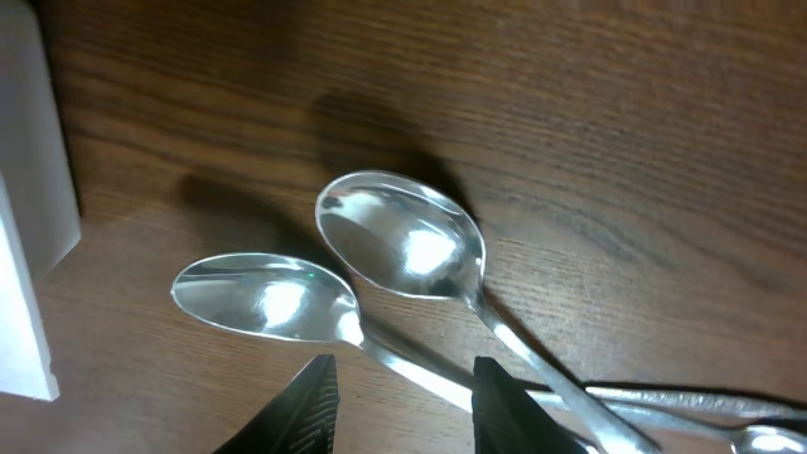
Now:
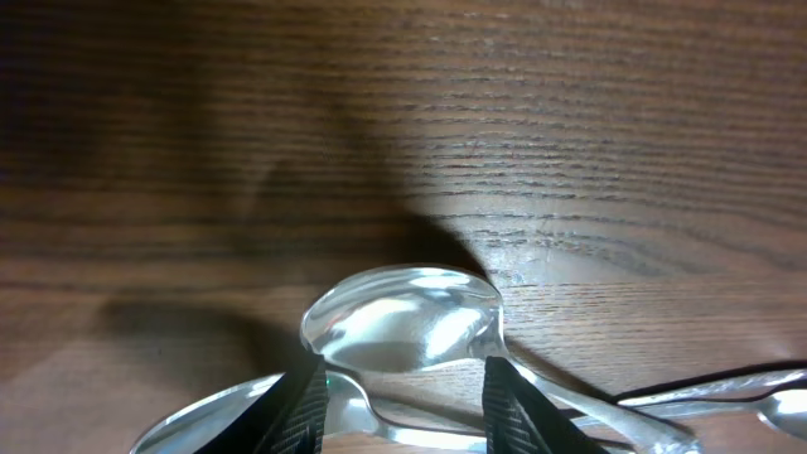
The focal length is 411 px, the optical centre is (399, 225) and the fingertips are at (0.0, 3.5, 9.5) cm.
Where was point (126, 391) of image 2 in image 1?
[179, 255]
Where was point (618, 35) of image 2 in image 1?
[605, 34]
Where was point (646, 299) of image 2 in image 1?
[618, 284]
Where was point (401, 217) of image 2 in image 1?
[415, 153]
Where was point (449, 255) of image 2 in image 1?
[447, 186]
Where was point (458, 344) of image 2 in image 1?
[440, 279]
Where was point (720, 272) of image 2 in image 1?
[690, 273]
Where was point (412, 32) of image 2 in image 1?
[444, 5]
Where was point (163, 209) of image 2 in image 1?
[243, 108]
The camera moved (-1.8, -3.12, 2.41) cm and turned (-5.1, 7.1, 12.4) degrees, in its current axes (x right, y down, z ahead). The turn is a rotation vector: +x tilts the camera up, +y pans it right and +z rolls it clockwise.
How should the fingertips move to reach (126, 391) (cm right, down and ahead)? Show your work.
Match in image 1: (179, 255)
Lens distortion: small
Corrected for the turn = (179, 255) rotated by (5.1, -7.1, -12.4) degrees = (120, 275)
Shift in y = 275 - 391 = -116 px
Pixels from centre = 275 - 225 = 50 px
Depth = (focal length * move down - pixels from centre * move ahead) / shift = (411 * (-3.12) - 50 * 2.41) / (-116) = (-1282.32 - 120.5) / (-116) = -1402.82 / (-116) = 12.1 cm
Right of the camera: about -8.2 cm
Down from the camera: about 5.0 cm
Offset = (right, down, depth) - fingertips = (-8.2, 5.0, 12.1) - (0.0, 3.5, 9.5) = (-8.2, 1.5, 2.6) cm
Between the fingers? no
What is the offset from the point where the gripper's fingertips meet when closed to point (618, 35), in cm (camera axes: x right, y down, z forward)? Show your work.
Match in image 1: (605, 34)
Lens distortion: small
Corrected for the turn = (605, 34) rotated by (5.1, -7.1, -12.4) degrees = (505, -37)
Shift in x = 505 - 618 = -113 px
Pixels from centre = 505 - 399 = 106 px
Depth = (focal length * move right - pixels from centre * move ahead) / shift = (411 * (-1.8) - 106 * 2.41) / (-113) = (-739.8 - 255.46) / (-113) = -995.26 / (-113) = 8.8 cm
Right of the camera = (x - centre x) * depth / focal length = (618 - 399) * 8.8 / 411 = 4.7 cm
Down from the camera = (y - centre y) * depth / focal length = (35 - 225) * 8.8 / 411 = -4.1 cm
Offset = (right, down, depth) - fingertips = (4.7, -4.1, 8.8) - (0.0, 3.5, 9.5) = (4.7, -7.6, -0.7) cm
Between the fingers? no
